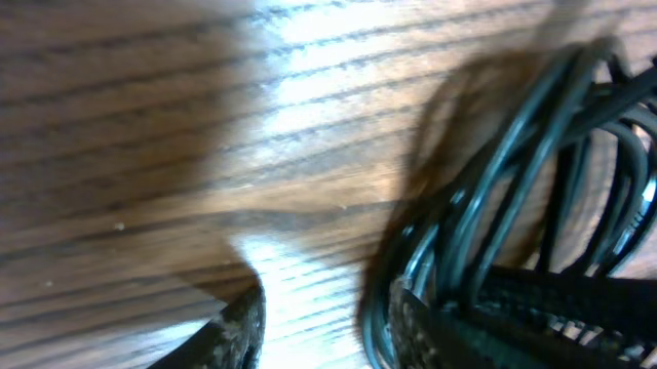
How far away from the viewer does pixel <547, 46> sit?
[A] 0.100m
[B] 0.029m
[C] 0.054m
[A] 0.100m

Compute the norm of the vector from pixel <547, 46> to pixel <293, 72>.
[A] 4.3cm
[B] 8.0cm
[B] 8.0cm

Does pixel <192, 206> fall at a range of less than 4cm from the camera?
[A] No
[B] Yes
[A] No

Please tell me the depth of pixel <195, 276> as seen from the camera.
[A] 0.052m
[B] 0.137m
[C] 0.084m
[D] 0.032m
[C] 0.084m

